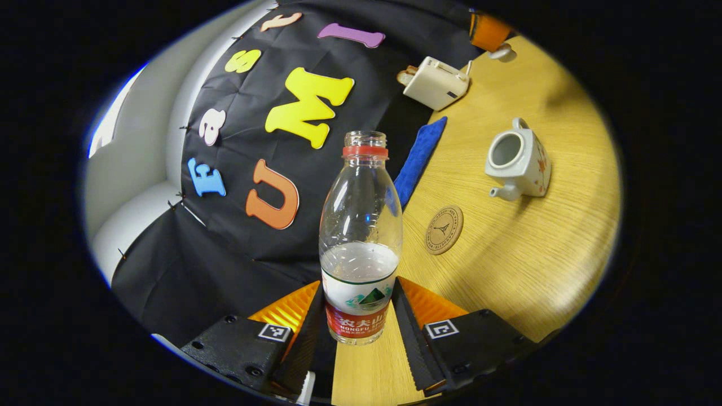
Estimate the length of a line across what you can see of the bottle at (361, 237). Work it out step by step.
Actual span ≈ 5.3 cm
Opposite edges: (319, 237), (402, 237)
Span in pixels = 402 - 319 = 83 px
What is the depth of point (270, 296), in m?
0.652
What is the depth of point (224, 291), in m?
0.569
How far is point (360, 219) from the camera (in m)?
0.104
